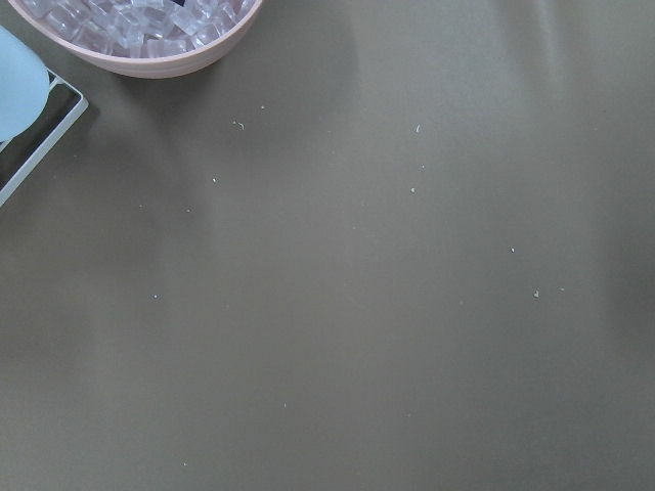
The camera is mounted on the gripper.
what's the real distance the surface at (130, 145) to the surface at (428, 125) 0.27 metres.
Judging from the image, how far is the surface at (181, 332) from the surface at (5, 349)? 0.13 metres.
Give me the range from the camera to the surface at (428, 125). 0.45 metres.
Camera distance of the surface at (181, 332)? 0.40 metres.
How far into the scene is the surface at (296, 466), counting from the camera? 0.40 metres.
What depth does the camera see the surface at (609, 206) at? 0.48 metres.
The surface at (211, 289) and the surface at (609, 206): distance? 0.40 metres.
